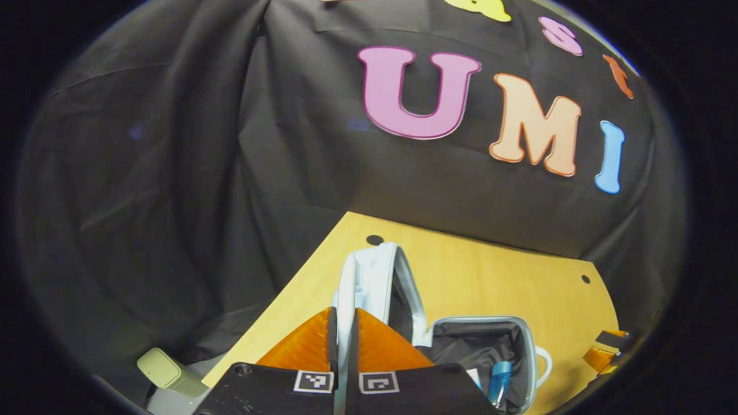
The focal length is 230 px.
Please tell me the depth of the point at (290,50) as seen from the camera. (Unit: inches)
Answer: ~20.5 in
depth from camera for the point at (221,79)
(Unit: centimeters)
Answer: ~50.0 cm
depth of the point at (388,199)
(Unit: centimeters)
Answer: ~72.9 cm
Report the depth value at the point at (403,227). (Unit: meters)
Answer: ~0.756 m
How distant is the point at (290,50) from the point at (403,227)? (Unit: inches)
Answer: ~30.1 in
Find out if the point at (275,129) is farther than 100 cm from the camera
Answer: no
